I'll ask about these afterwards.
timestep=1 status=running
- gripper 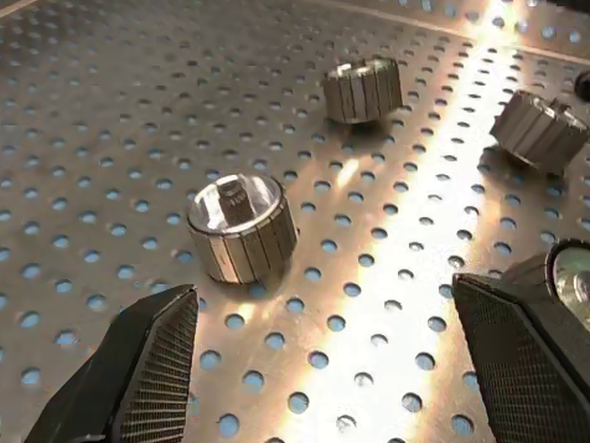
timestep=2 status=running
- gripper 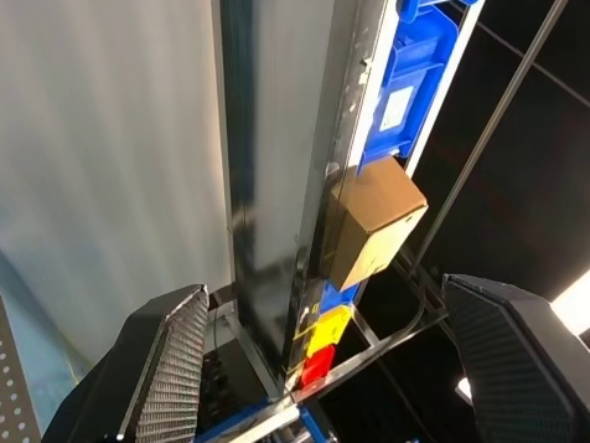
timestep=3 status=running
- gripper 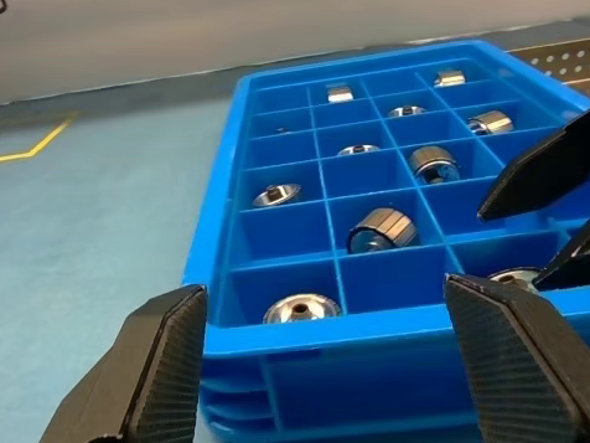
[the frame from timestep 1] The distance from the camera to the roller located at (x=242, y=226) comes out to 8 in.
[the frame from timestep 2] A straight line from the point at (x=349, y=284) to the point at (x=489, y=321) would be 30 in long.
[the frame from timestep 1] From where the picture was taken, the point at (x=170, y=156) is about 10 in away.
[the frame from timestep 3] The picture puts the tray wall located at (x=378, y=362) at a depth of 6 in.
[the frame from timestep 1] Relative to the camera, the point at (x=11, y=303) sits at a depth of 8 in.
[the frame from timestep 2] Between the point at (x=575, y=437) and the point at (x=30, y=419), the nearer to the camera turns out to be the point at (x=575, y=437).
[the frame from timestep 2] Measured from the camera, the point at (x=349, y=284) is 34 in away.
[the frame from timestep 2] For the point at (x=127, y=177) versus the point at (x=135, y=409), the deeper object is the point at (x=127, y=177).
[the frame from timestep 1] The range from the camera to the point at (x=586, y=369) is 3 in.
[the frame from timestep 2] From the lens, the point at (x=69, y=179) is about 31 in away.
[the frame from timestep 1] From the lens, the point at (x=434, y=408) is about 7 in away.
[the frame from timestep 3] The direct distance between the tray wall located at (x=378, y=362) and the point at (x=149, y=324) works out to 4 in.
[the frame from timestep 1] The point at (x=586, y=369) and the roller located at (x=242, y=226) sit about 6 in from each other.
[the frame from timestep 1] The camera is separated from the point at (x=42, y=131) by 11 in.
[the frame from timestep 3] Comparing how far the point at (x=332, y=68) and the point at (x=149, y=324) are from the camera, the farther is the point at (x=332, y=68).
